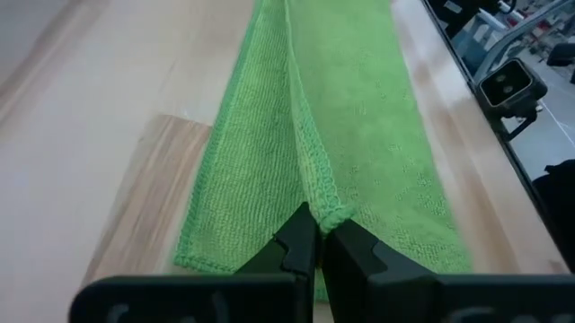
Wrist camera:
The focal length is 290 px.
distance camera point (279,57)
About 20.6 cm.
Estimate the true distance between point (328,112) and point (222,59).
~7.8 cm
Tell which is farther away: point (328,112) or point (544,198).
I think point (544,198).
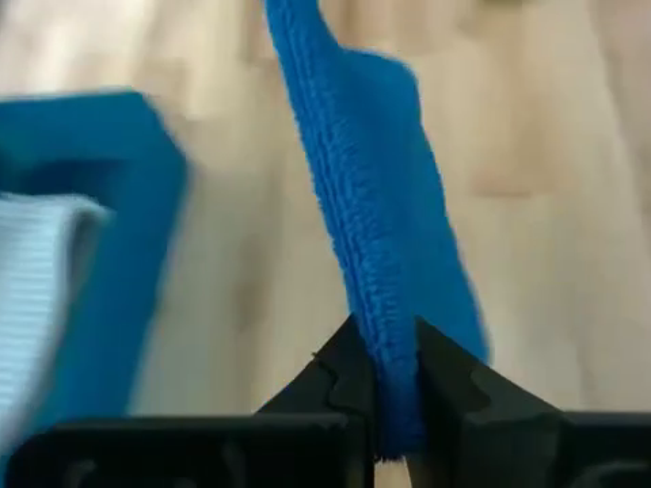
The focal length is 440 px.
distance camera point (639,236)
About 23.3 cm.
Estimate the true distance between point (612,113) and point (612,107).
~0.4 cm
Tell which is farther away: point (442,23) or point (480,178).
I think point (442,23).
